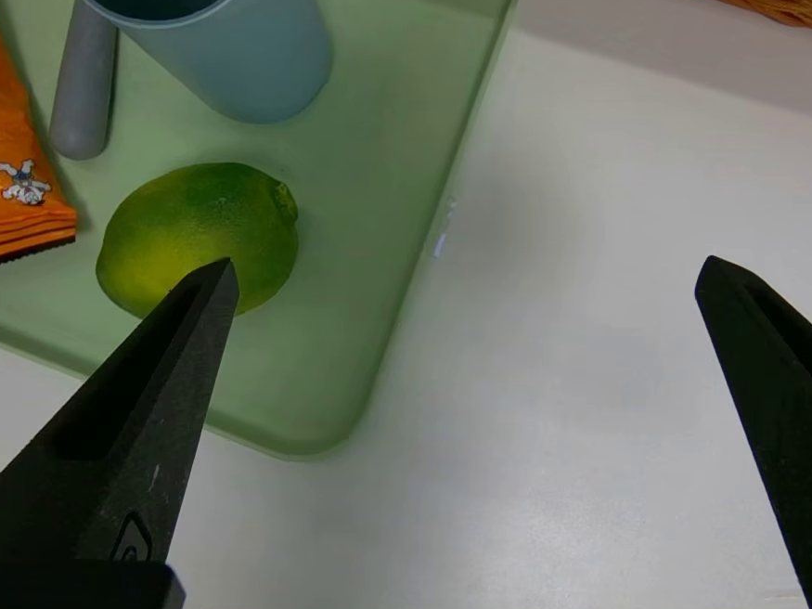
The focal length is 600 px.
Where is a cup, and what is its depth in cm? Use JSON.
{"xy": [225, 19], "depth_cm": 19.4}
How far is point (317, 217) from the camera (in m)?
0.288
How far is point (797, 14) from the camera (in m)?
0.268
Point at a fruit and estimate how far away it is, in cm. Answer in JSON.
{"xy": [208, 213], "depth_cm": 23.0}
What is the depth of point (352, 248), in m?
0.286
